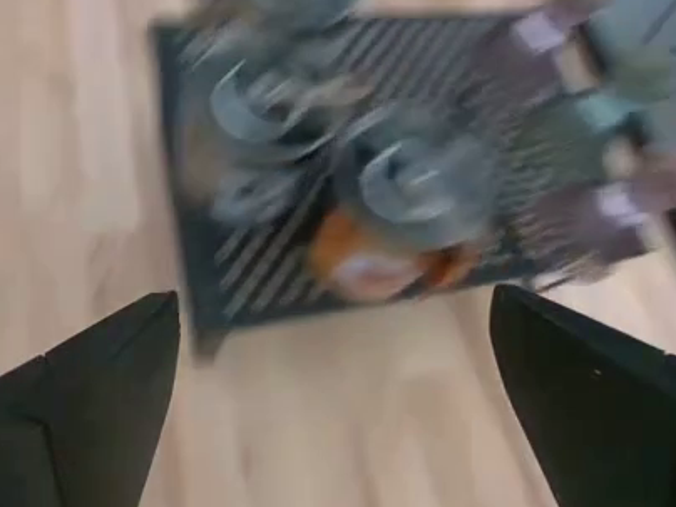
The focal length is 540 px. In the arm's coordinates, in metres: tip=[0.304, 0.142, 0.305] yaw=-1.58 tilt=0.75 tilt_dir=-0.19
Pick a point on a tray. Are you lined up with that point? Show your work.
Tray: at (245, 297)
Going straight down, the gripper lands at: (229, 398)
Offset right in the image ≈ -0.003 m
Offset up in the image ≈ 0.047 m
Image right, in the arm's axes = (cos(yaw), sin(yaw)) = (cos(-1.58), sin(-1.58)) = (-0.009, -1.000)
Image up, in the arm's axes = (-sin(yaw), cos(yaw)) = (1.000, -0.009)
Move = offset right × image right + offset up × image up = -0.003 × (-0.009, -1.000) + 0.047 × (1.000, -0.009) = (0.047, 0.003) m
Target = tip + move = (0.304, 0.142) + (0.047, 0.003) = (0.351, 0.145) m
Distance to move = √(0.047² + 0.003²) = 0.047 m
Lined up (within 0.02 m)? 0.047 ≥ 0.02, so no
